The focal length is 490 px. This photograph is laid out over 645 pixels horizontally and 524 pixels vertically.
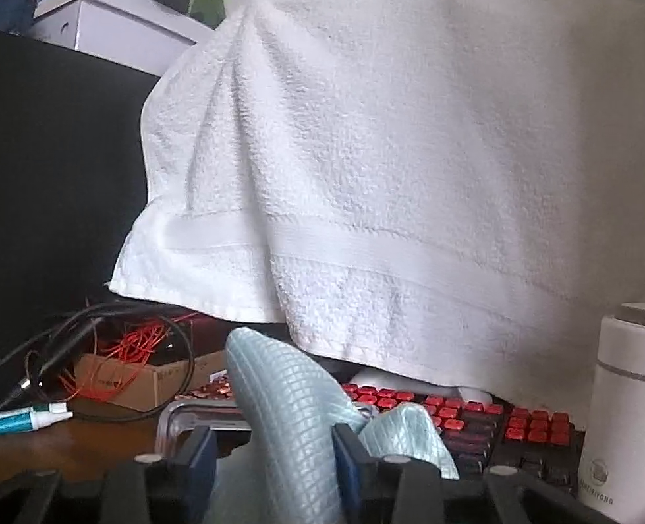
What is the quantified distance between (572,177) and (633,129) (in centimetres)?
8.5

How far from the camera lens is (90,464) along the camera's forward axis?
0.320 m

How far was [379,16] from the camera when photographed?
1.533ft

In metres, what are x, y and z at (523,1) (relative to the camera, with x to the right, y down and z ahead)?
(0.206, -0.267, 0.418)

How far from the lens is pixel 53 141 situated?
466 mm

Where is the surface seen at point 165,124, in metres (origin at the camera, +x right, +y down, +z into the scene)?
(-0.182, -0.168, 0.548)

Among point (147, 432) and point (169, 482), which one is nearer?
point (169, 482)

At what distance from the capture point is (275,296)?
531 mm

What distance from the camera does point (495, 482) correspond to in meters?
0.080

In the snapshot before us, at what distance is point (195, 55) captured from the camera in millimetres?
556

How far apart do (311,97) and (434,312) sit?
24.2cm

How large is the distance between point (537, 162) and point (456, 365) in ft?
0.683

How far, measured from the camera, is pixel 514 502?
0.072 metres

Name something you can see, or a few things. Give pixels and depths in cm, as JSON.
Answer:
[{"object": "black cabinet", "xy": [10, 215], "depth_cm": 42.4}, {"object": "tube", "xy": [10, 419], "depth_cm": 36.1}, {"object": "keyboard", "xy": [472, 419], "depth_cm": 37.4}, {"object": "cloth", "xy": [287, 419], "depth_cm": 11.7}, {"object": "towel", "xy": [439, 162], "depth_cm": 45.7}]

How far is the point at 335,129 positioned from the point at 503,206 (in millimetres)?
175

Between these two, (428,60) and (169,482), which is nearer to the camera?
(169,482)

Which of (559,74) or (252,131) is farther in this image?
(252,131)

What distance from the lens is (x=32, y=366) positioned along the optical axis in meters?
0.422
